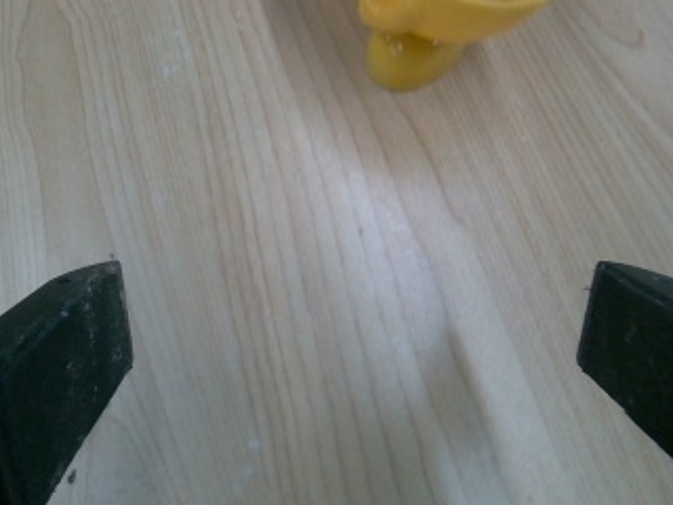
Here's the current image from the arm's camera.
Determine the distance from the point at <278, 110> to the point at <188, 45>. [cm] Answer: 5 centimeters
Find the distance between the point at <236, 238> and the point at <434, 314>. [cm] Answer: 7 centimeters
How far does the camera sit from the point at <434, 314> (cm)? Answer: 15 centimeters
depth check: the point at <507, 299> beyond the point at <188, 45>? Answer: no
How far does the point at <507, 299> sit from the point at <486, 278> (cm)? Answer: 1 centimeter
